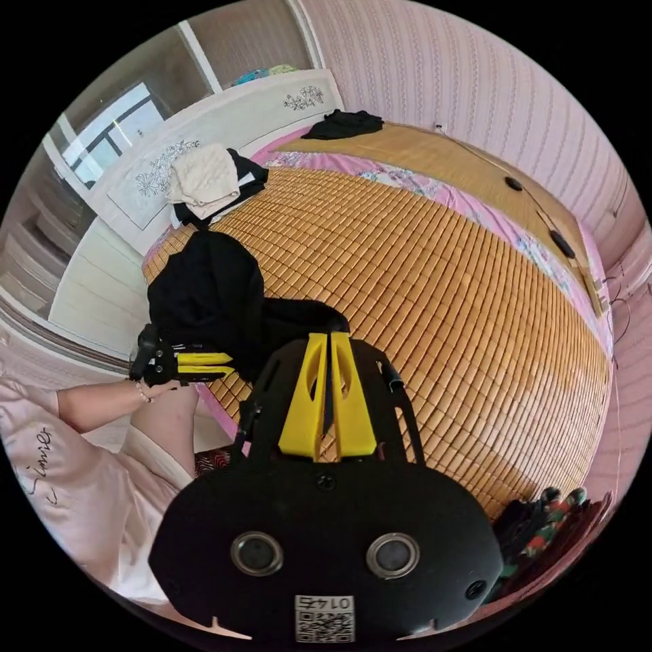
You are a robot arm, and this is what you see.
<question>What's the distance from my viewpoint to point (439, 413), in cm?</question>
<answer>Looks like 28.2 centimeters.</answer>
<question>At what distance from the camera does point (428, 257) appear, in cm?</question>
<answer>38.6 centimeters or so.</answer>
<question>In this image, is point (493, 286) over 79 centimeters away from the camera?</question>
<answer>nope</answer>
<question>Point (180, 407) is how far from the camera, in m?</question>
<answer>Somewhere near 0.373 meters.</answer>
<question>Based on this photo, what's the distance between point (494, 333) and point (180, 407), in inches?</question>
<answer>I get 29.5 inches.</answer>
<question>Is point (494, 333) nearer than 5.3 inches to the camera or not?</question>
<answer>nope</answer>
